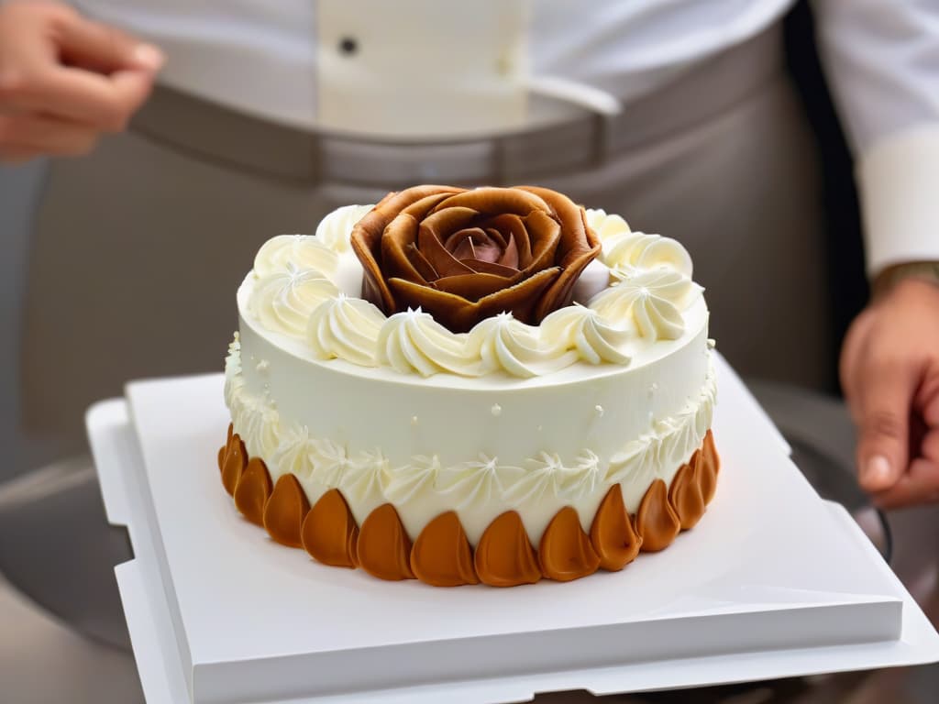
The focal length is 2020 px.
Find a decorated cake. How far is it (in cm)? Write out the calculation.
Position in the image: (473, 389)
Endpoints: (226, 385), (713, 392)
Size in the image = √((713 - 226)² + (392 - 385)²) = 487 px
Real size ≈ 19.8 cm
Depth = focal length · real size / size in the image = 2020 · 19.8 / 487 = 82.1 cm
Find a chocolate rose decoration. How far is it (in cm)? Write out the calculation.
Position in the image: (472, 251)
Endpoints: (356, 253), (598, 249)
Size in the image = √((598 - 356)² + (253 - 249)²) = 242 px
Real size ≈ 9.8 cm
Depth = focal length · real size / size in the image = 2020 · 9.8 / 242 = 81.8 cm
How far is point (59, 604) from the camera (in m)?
0.864
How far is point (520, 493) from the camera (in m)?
0.807
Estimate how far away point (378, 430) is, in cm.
80.4
